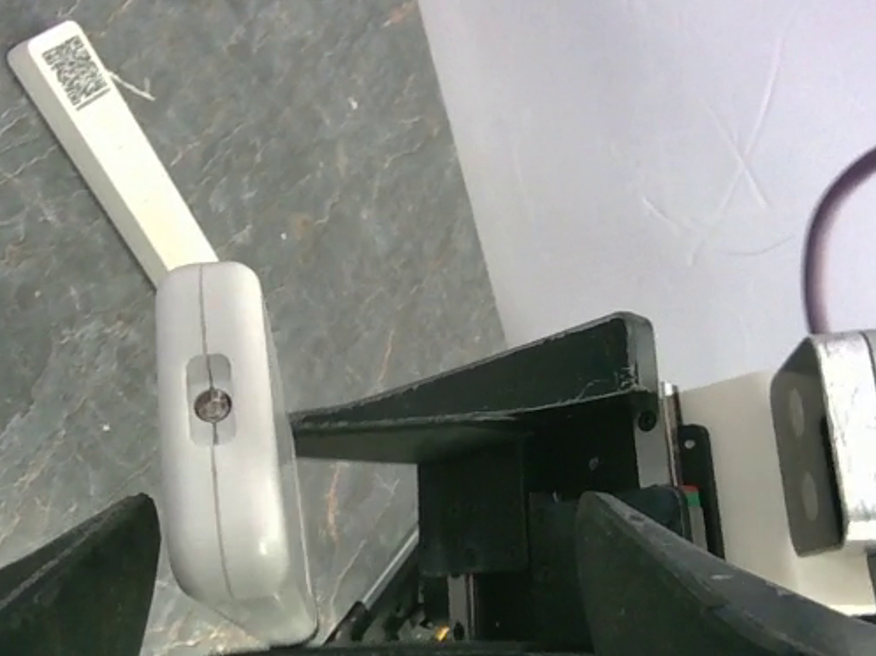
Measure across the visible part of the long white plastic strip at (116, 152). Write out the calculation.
True size ≈ 3.8 cm
Opposite edges: (82, 175), (144, 135)
Size in the image = √((144 − 82)² + (175 − 135)²) = 74 px
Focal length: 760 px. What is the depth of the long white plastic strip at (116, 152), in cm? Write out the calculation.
Distance from the camera = focal length × true size / size in the image = 760 × 3.8 / 74 = 39.0 cm
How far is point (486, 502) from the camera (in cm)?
23.1
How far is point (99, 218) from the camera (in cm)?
39.6
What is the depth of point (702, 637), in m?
0.090
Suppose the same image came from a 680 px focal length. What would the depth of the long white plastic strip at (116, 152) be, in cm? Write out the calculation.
Distance from the camera = focal length × true size / size in the image = 680 × 3.8 / 74 = 34.9 cm
